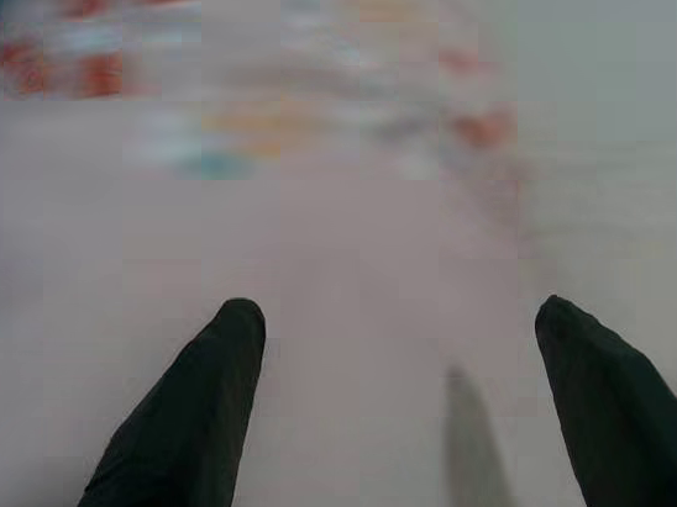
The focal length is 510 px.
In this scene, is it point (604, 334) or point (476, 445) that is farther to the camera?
point (476, 445)

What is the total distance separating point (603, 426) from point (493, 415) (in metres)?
0.07

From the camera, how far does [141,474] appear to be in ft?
0.22

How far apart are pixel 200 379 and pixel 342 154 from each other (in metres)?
0.14

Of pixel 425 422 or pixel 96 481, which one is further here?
pixel 425 422

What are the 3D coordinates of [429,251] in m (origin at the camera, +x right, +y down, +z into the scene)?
(0.033, -0.001, 0.184)

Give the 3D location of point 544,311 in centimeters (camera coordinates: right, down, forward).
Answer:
(4.3, 1.2, 10.4)

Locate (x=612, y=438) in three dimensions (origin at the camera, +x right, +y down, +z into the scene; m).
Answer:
(0.041, 0.028, 0.073)

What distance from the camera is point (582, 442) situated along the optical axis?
0.08 metres

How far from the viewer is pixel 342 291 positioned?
0.544ft

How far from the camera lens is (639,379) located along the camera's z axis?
0.242 feet

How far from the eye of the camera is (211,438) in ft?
0.23

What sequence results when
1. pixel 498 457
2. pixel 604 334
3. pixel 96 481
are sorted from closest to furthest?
1. pixel 96 481
2. pixel 604 334
3. pixel 498 457

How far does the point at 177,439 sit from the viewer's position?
0.223ft

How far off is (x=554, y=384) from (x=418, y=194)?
0.12 m

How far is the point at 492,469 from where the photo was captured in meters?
0.14

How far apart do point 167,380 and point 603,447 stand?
6.7cm

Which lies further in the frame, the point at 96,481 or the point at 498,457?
the point at 498,457

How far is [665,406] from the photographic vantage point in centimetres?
6.9

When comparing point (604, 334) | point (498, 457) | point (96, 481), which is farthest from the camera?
point (498, 457)

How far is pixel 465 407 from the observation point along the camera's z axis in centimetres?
14.5
